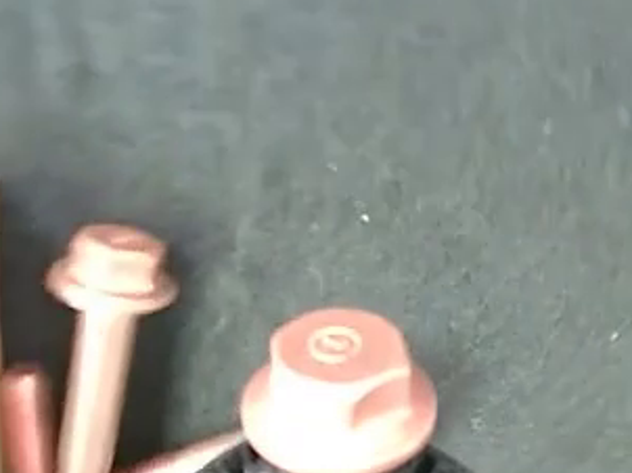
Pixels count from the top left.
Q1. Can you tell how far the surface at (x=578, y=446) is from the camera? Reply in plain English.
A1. Close to 0.175 meters.

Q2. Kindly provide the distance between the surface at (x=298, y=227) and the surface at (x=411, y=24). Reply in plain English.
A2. I'd say 0.040 meters.

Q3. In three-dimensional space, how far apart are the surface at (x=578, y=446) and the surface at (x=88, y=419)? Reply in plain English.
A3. Roughly 0.091 meters in a straight line.

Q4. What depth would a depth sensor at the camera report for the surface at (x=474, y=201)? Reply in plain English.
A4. Around 0.162 meters.

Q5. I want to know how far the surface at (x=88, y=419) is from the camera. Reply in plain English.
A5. Depth: 0.173 meters.

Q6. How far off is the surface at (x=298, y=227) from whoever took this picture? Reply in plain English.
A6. About 0.168 meters.

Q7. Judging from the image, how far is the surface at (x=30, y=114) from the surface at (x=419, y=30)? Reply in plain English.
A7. 0.065 meters

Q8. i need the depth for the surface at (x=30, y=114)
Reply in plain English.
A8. I'd say 0.164 meters.

